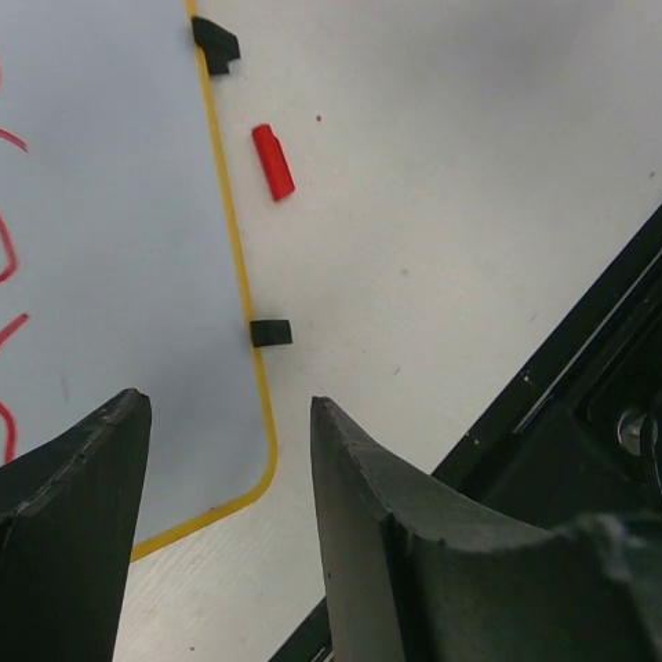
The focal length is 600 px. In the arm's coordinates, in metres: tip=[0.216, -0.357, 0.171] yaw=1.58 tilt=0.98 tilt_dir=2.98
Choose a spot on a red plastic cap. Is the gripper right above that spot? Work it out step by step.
Red plastic cap: pixel (276, 168)
Spot straight below the gripper: (173, 396)
Gap right in the picture ≈ 0.059 m
Gap up in the picture ≈ 0.122 m
Picture right, in the arm's axes = (cos(yaw), sin(yaw)) = (cos(1.58), sin(1.58)) = (-0.009, 1.000)
Picture up, in the arm's axes = (-sin(yaw), cos(yaw)) = (-1.000, -0.009)
Move = gap right * picture right + gap up * picture up = 0.059 * (-0.009, 1.000) + 0.122 * (-1.000, -0.009) = (-0.123, 0.058) m
Target = tip + move = (0.216, -0.357) + (-0.123, 0.058) = (0.093, -0.299) m
Length of the move = sqrt((-0.123)^2 + 0.058^2) = 0.136 m
Lined up (within 0.02 m)? 0.136 >= 0.02, so no
